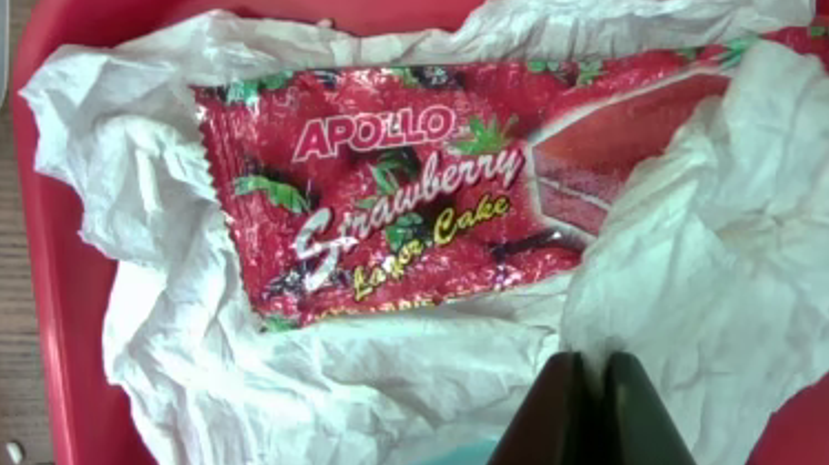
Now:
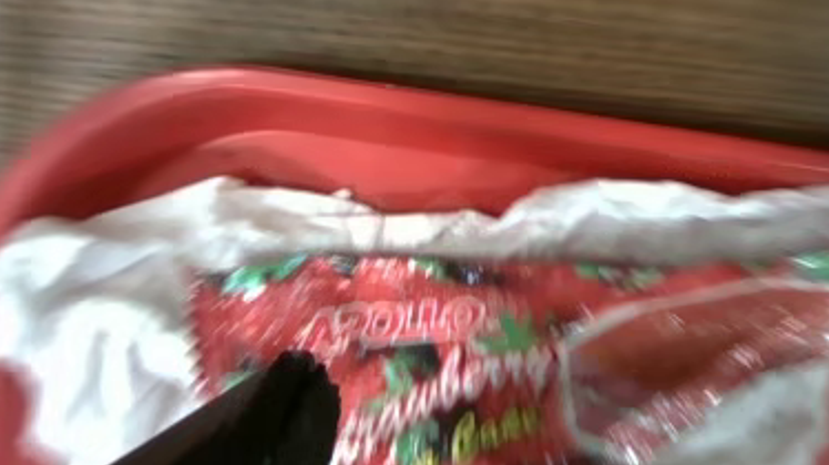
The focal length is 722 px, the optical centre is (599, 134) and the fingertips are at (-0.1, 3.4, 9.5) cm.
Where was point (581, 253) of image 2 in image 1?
[535, 57]
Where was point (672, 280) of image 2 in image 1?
[618, 75]
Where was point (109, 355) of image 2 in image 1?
[139, 166]
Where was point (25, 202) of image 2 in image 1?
[54, 33]
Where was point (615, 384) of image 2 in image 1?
[573, 174]
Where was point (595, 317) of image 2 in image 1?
[552, 115]
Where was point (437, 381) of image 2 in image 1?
[419, 181]
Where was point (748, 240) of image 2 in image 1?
[682, 33]
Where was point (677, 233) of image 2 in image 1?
[618, 32]
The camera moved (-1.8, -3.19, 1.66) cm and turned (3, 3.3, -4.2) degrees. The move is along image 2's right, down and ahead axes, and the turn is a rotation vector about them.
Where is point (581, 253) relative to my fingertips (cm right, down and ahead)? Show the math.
In image 1: (535, 57)
Lens distortion: small
With the camera's turn undone = (535, 57) rotated by (-3, -3.3, 4.2) degrees = (498, 89)
Parallax in y = 89 - 253 = -164 px
Pixels from centre = 89 - 134 = -45 px
Depth = (focal length * move down - pixels from centre * move ahead) / parallax = (722 * (-3.19) - (-45) * 1.66) / (-164) = (-2303.18 - (-74.7)) / (-164) = -2228.48 / (-164) = 13.6 cm
Right of the camera = (x - centre x) * depth / focal length = (581 - 599) * 13.6 / 722 = -0.3 cm
Down from the camera = (y - centre y) * depth / focal length = (253 - 134) * 13.6 / 722 = 2.2 cm
From the fingertips = (right, down, depth) - fingertips = (-0.3, 2.2, 13.6) - (-0.1, 3.4, 9.5) = (-0.2, -1.2, 4.1) cm
Is that point where the fingertips would close? no
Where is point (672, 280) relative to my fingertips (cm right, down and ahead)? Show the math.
In image 1: (618, 75)
Lens distortion: small
With the camera's turn undone = (618, 75) rotated by (-3, -3.3, 4.2) degrees = (579, 113)
Parallax in y = 113 - 280 = -167 px
Pixels from centre = 113 - 134 = -21 px
Depth = (focal length * move down - pixels from centre * move ahead) / parallax = (722 * (-3.19) - (-21) * 1.66) / (-167) = (-2303.18 - (-34.86)) / (-167) = -2268.32 / (-167) = 13.6 cm
Right of the camera = (x - centre x) * depth / focal length = (672 - 599) * 13.6 / 722 = 1.4 cm
Down from the camera = (y - centre y) * depth / focal length = (280 - 134) * 13.6 / 722 = 2.8 cm
From the fingertips = (right, down, depth) - fingertips = (1.4, 2.8, 13.6) - (-0.1, 3.4, 9.5) = (1.5, -0.6, 4.1) cm
Is that point where the fingertips would close? no
